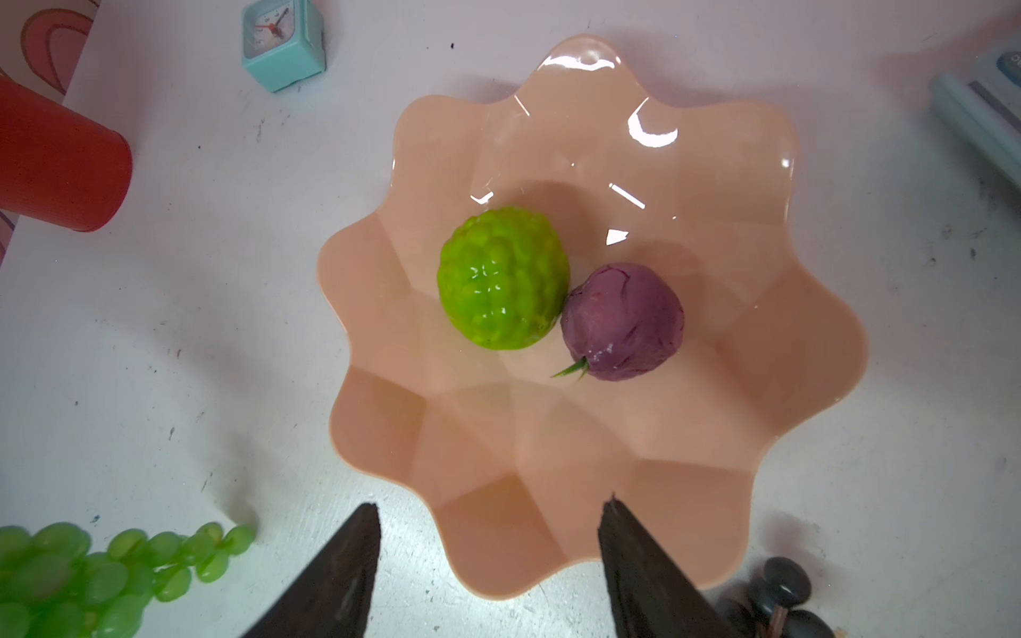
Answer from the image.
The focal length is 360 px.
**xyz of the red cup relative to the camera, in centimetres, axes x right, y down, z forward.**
-39.0, -10.6, 33.5

